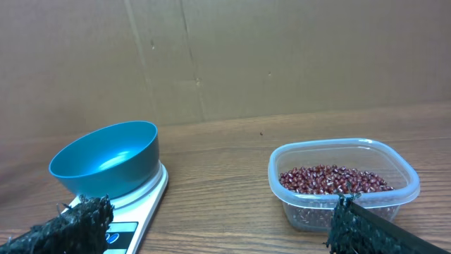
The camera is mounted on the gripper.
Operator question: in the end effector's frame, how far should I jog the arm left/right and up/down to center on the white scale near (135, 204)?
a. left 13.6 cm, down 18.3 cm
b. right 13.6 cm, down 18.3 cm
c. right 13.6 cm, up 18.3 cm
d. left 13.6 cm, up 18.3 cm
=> a
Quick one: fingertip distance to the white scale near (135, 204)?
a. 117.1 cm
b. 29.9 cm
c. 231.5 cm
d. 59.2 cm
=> b
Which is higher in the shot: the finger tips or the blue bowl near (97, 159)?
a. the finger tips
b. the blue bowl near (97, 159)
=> b
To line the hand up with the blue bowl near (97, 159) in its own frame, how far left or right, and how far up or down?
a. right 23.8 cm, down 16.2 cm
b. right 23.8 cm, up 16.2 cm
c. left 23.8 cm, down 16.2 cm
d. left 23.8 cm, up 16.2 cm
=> c
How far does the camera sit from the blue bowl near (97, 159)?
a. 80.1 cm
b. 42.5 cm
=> b
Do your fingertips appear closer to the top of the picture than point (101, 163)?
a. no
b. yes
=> a
